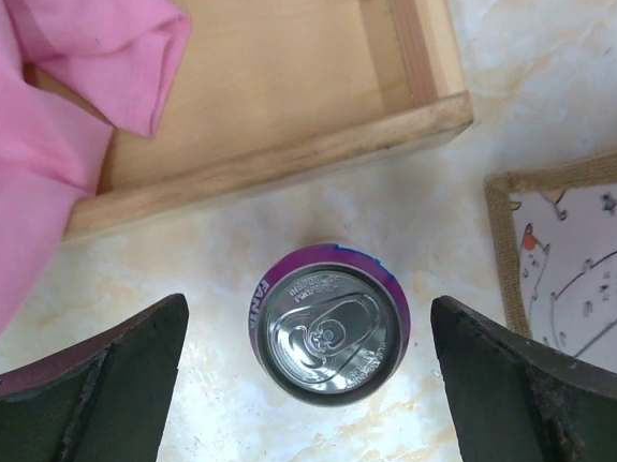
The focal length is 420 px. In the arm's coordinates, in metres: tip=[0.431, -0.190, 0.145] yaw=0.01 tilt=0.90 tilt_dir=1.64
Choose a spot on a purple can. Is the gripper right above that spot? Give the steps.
Purple can: at (328, 311)
Where the gripper would land: (310, 305)
Error right in the picture ≈ 0.006 m
Error up in the picture ≈ -0.002 m
Picture right, in the arm's axes = (cos(yaw), sin(yaw)) = (cos(0.01), sin(0.01)) = (1.000, 0.010)
Picture up, in the arm's axes = (-sin(yaw), cos(yaw)) = (-0.010, 1.000)
Move = error right × picture right + error up × picture up = 0.006 × (1.000, 0.010) + (-0.002) × (-0.010, 1.000) = (0.006, -0.002) m
Target = tip + move = (0.431, -0.190) + (0.006, -0.002) = (0.437, -0.192) m
Length of the move = √(0.006² + (-0.002)²) = 0.006 m
Lined up (within 0.02 m)? 0.006 < 0.02, so yes
